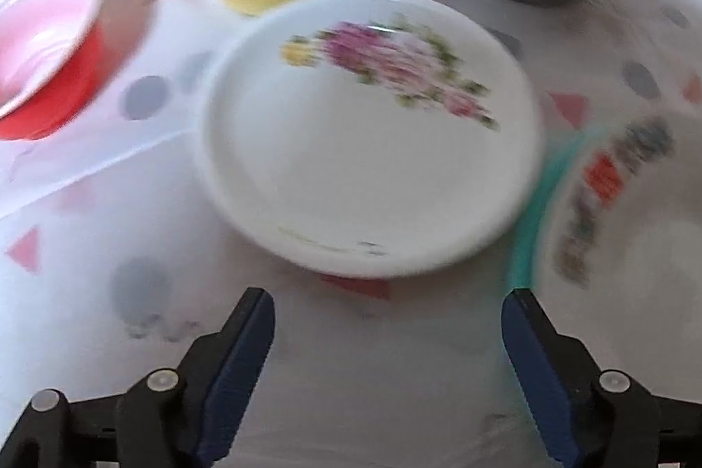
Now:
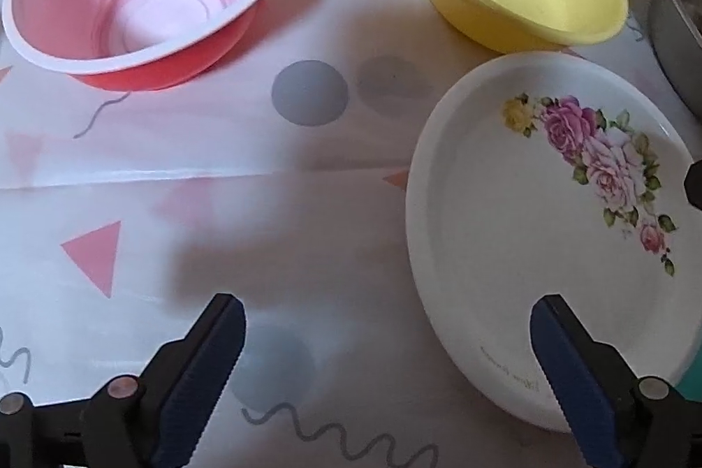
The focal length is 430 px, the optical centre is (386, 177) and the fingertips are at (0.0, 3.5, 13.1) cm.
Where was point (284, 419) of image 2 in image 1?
[157, 329]
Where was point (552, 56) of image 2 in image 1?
out of view
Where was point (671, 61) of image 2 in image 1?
out of view
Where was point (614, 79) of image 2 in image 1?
out of view
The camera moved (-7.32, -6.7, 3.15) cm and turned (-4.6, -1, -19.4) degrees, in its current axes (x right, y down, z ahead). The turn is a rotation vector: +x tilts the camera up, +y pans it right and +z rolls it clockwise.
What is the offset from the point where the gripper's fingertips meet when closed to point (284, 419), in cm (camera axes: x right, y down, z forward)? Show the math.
In image 1: (157, 329)
Lens distortion: too large to triangulate
Estimated depth ≈ 12.8 cm
Right of the camera ≈ -3.5 cm
Down from the camera ≈ 8.3 cm
From the fingertips = (right, down, depth) - fingertips = (-3.5, 8.3, 12.8) - (0.0, 3.5, 13.1) = (-3.5, 4.8, -0.3) cm
Between the fingers? no
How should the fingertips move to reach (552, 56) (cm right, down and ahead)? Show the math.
In image 1: out of view, so can't triangulate
Estimated depth ≈ 17.4 cm
Right of the camera ≈ 7.3 cm
Down from the camera ≈ -5.3 cm
From the fingertips = (right, down, depth) - fingertips = (7.3, -5.3, 17.4) - (0.0, 3.5, 13.1) = (7.3, -8.8, 4.3) cm
Between the fingers? no
